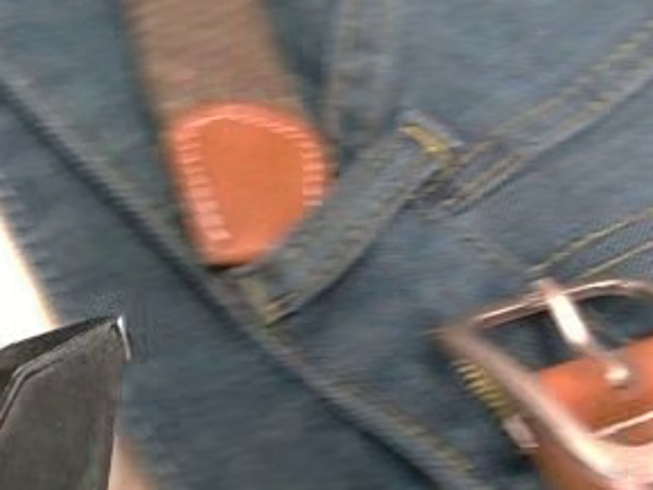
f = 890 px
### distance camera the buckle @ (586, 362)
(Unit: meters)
Close to 0.132 m.

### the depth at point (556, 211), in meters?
Roughly 0.162 m from the viewpoint.

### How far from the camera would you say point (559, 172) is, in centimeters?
16.7 cm from the camera.

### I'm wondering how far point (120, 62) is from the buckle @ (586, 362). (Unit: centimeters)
My estimate is 11.1 cm.

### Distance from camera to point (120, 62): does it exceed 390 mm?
Nope.

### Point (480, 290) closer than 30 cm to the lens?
Yep.

